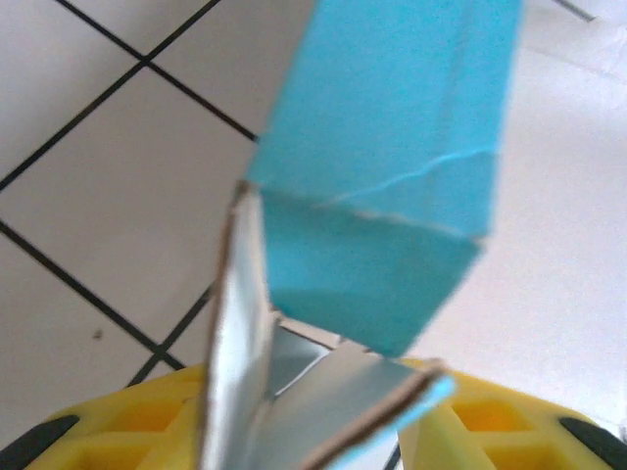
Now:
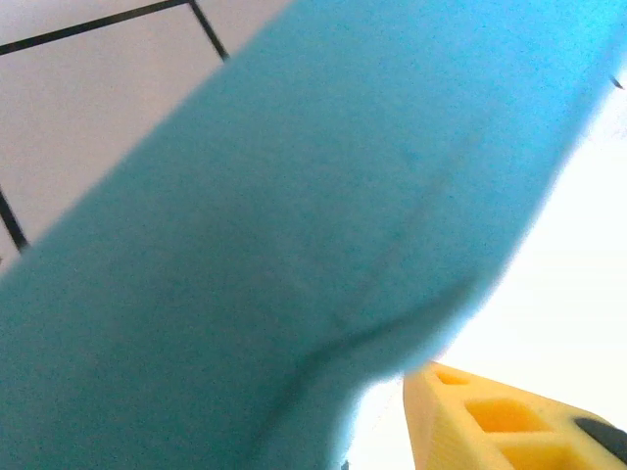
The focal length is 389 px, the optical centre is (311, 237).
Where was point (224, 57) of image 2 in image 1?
[196, 96]
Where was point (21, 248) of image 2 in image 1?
[112, 315]
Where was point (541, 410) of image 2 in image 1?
on the gripper
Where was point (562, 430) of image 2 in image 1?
on the gripper
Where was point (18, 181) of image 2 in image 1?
[84, 265]
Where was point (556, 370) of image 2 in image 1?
[572, 233]
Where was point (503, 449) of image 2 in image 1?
on the gripper
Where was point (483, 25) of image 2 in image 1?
out of view
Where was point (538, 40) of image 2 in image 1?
out of view
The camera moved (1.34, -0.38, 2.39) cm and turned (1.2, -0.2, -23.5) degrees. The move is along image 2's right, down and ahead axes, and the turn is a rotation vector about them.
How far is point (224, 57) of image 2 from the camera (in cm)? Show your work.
Match in image 1: (196, 96)
Lens distortion: small
Corrected for the turn = (196, 96) rotated by (-1.2, 0.2, 23.5) degrees = (262, 72)
Shift in x = 262 − 224 = 38 px
Pixels from centre = 262 − 311 = -49 px
Depth = (focal length × move right − pixels from centre × move ahead) ÷ shift = (389 × 1.34 − (-49) × 2.39) ÷ 38 = (521.26 − (-117.11)) ÷ 38 = 638.37 ÷ 38 = 16.8 cm
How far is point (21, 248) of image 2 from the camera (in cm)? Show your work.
Match in image 1: (112, 315)
Lens distortion: small
Corrected for the turn = (112, 315) rotated by (-1.2, 0.2, 23.5) degrees = (97, 237)
Shift in x = 97 − 21 = 76 px
Pixels from centre = 97 − 311 = -214 px
Depth = (focal length × move right − pixels from centre × move ahead) ÷ shift = (389 × 1.34 − (-214) × 2.39) ÷ 76 = (521.26 − (-511.46)) ÷ 76 = 1032.72 ÷ 76 = 13.6 cm
